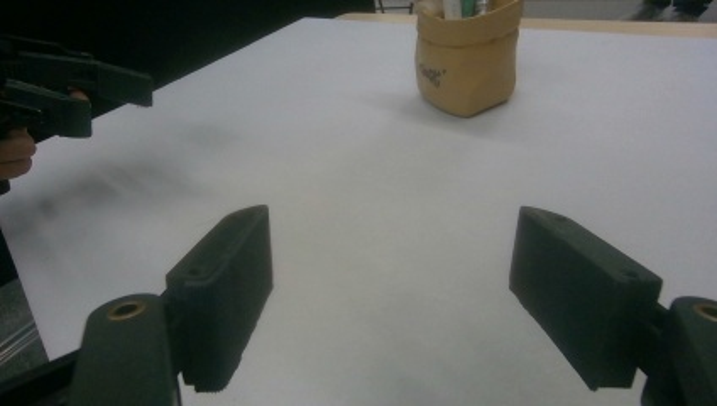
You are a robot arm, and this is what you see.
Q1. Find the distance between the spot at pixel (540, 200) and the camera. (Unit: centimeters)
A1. 21.6

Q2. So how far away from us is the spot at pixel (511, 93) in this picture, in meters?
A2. 0.297

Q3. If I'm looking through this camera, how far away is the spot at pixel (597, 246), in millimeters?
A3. 75

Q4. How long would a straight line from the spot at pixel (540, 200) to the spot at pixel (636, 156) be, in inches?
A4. 2.9

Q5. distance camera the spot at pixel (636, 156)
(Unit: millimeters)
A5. 227

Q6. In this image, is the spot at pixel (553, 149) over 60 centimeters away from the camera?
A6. nope

